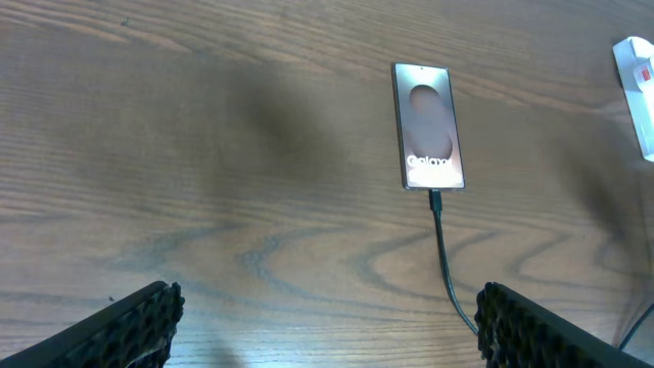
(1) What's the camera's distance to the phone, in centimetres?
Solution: 40.4
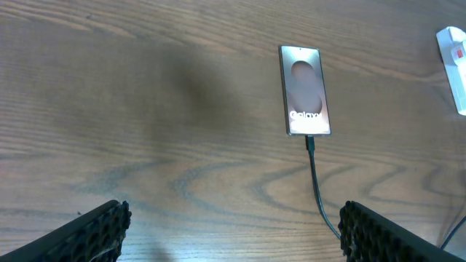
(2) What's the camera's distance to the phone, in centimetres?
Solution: 40.5
